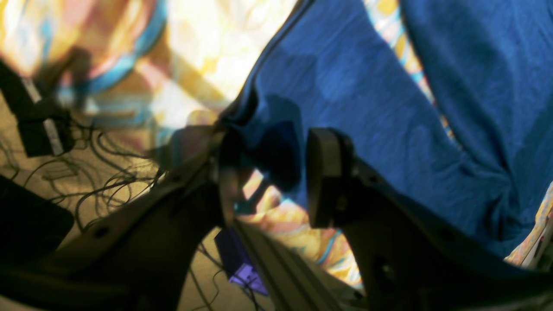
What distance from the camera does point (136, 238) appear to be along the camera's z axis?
6.1cm

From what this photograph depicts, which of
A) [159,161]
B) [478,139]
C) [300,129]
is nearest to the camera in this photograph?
[159,161]

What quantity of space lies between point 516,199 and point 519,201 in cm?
1.6

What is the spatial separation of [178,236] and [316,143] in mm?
60

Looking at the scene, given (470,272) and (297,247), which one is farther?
(297,247)

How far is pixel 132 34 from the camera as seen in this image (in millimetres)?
86

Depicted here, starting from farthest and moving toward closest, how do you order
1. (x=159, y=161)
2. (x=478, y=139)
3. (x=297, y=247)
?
(x=478, y=139)
(x=297, y=247)
(x=159, y=161)

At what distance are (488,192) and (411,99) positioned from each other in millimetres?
206

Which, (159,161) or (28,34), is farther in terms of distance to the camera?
(159,161)

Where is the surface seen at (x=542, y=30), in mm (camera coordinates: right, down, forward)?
(264, -129, 230)

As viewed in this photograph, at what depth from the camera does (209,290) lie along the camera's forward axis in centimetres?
103.2

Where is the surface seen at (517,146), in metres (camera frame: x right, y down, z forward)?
(0.290, -0.014, 0.283)

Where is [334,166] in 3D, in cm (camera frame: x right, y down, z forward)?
(2.0, 0.3, 8.6)

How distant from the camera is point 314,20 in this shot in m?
0.117

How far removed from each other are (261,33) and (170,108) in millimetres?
53

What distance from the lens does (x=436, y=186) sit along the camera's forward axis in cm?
22.6

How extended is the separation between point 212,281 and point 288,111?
1110mm

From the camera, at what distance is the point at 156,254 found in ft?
0.220

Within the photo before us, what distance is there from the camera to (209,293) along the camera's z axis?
3.399 feet

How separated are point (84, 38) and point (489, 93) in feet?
0.970

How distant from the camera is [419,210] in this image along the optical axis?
0.215 ft

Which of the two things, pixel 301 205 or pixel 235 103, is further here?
pixel 301 205

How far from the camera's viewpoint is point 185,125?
10.4cm
